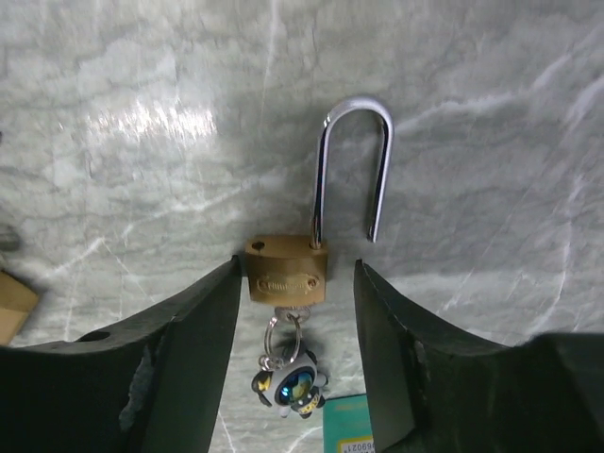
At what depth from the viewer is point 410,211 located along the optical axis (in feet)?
0.440

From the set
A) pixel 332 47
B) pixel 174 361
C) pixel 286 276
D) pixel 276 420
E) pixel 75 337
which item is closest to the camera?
pixel 174 361

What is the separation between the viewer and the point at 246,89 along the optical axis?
10.9 cm

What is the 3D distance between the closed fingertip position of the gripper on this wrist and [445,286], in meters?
0.064

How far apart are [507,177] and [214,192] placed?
0.331 feet

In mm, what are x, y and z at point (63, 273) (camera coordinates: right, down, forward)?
(-103, 20, 154)

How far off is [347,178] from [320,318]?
72mm

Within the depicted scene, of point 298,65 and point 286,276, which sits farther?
point 286,276

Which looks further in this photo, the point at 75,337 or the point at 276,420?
the point at 276,420

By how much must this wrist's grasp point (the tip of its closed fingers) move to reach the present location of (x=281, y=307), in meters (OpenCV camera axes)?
(-0.006, 0.015, 0.002)

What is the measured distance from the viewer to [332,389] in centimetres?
20.2

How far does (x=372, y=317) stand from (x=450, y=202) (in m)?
0.056

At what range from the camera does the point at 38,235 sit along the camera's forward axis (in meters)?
0.142

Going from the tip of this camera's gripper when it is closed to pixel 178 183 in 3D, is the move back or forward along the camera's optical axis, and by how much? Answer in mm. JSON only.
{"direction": "back", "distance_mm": 21}

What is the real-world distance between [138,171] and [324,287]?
7.8 cm

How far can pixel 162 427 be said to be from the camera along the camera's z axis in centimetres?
7.3

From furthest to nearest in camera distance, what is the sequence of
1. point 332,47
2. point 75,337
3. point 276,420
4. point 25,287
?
point 276,420
point 75,337
point 25,287
point 332,47

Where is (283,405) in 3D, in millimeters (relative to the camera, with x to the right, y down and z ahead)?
(-11, 82, 167)

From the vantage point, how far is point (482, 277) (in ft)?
0.502

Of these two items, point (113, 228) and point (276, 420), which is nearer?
point (113, 228)

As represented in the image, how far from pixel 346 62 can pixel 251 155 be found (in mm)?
41

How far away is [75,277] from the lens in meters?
0.155

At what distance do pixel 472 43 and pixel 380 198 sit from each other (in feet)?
0.175

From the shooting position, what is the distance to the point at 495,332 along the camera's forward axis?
0.173 metres

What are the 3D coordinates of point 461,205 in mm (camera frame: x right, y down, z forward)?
(54, -7, 132)

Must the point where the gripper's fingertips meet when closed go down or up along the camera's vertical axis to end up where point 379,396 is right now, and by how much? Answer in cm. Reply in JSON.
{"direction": "down", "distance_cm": 2.3}

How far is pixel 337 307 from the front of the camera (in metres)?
0.164
